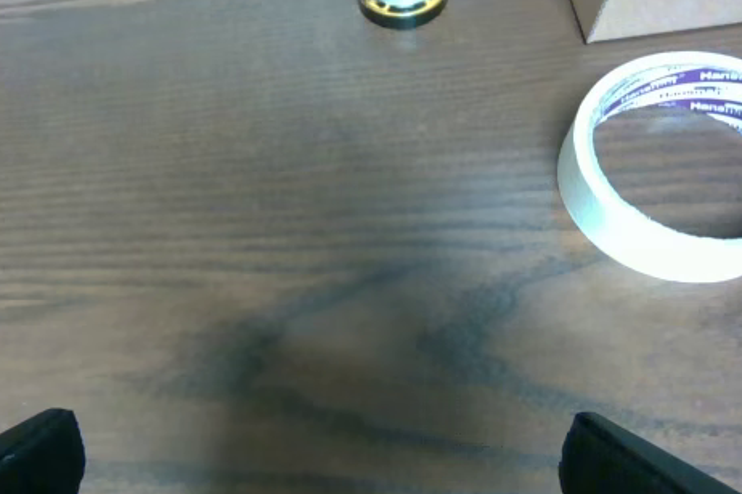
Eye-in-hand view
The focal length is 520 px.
the white tape roll at 718,85 target offset from the gripper tips (inches) = right 6.3, then up 1.7, then forward 5.7
